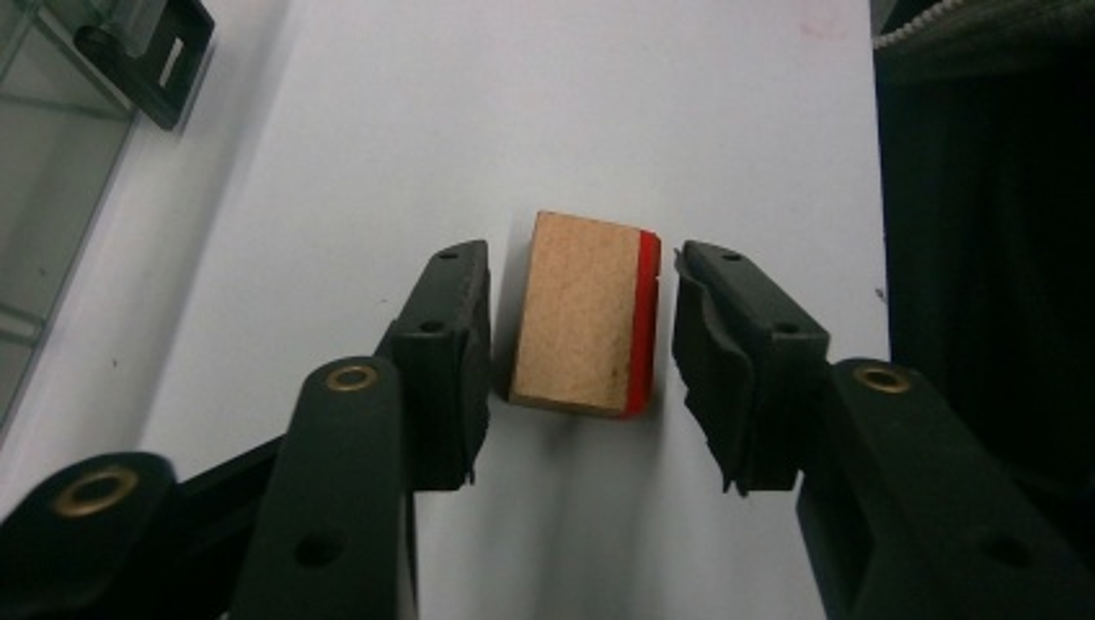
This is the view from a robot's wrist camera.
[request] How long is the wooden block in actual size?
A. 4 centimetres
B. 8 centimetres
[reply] A.
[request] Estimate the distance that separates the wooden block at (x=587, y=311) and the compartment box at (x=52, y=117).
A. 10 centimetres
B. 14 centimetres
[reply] A.
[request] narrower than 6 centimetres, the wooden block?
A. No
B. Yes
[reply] B.
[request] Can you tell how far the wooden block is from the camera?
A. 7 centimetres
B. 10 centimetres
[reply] B.
